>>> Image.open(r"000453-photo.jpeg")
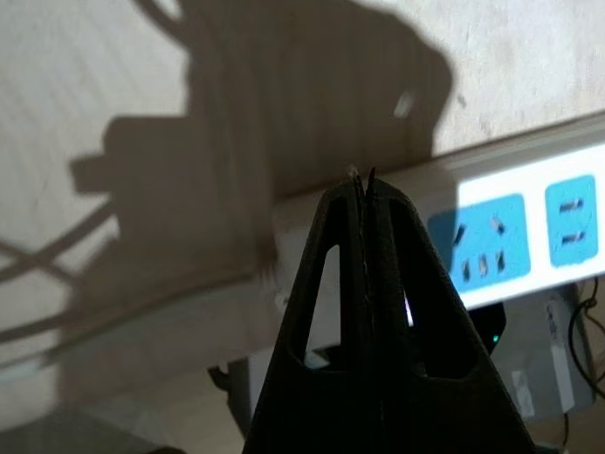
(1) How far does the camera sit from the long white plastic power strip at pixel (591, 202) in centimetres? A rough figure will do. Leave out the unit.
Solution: 20
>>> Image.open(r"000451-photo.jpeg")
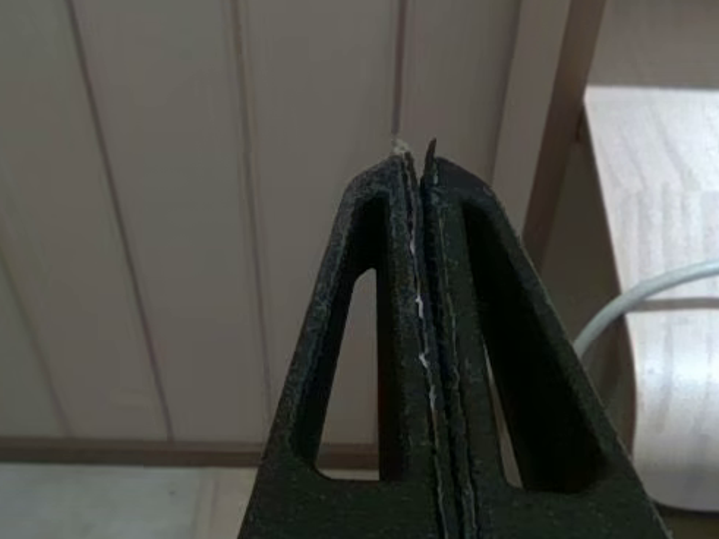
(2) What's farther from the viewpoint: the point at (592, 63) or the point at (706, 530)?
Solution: point at (706, 530)
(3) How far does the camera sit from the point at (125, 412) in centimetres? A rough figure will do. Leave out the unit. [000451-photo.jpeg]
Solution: 105
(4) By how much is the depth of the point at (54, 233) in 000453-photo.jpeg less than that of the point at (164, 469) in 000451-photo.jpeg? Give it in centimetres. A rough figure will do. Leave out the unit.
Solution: 88
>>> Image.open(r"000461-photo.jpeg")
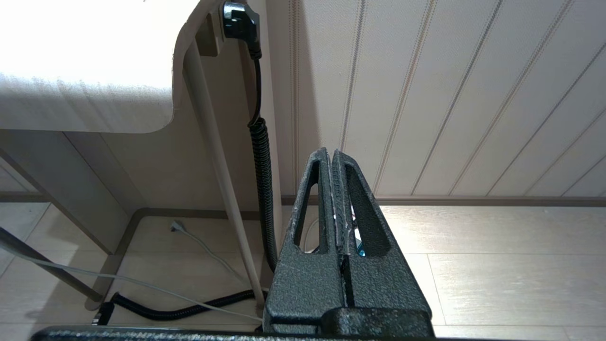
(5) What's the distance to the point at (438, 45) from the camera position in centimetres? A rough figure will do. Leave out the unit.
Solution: 68
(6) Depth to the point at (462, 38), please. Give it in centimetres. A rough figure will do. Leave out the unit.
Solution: 66
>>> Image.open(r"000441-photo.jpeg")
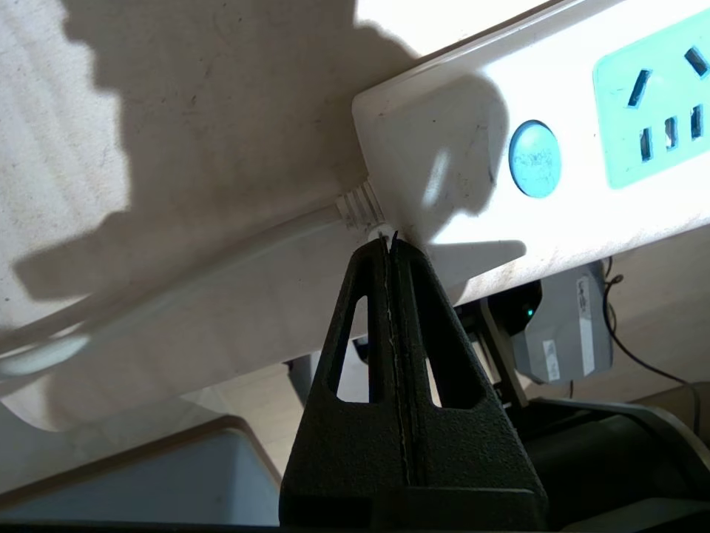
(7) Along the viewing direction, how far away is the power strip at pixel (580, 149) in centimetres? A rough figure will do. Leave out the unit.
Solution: 13
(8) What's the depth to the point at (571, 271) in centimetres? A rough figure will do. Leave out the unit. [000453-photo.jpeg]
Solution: 21
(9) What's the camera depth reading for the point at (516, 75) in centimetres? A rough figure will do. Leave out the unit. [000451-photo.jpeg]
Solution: 65
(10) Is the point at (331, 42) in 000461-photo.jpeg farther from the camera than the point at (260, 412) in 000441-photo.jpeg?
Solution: No
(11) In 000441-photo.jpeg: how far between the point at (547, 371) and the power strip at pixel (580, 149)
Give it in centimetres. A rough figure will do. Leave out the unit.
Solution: 82
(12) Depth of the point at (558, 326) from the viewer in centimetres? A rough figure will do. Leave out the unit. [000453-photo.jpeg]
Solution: 83
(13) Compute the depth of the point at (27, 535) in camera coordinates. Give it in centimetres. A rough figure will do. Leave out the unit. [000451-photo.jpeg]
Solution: 104
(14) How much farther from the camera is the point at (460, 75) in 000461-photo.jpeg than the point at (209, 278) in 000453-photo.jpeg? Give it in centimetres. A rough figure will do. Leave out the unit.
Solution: 51
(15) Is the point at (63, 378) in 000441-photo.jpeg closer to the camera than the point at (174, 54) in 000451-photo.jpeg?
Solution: Yes
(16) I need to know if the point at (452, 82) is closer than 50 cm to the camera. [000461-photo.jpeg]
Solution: No
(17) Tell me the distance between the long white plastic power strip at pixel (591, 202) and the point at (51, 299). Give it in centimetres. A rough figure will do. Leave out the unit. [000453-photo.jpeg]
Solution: 21
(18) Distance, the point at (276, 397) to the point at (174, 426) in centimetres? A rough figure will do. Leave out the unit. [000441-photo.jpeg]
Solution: 25
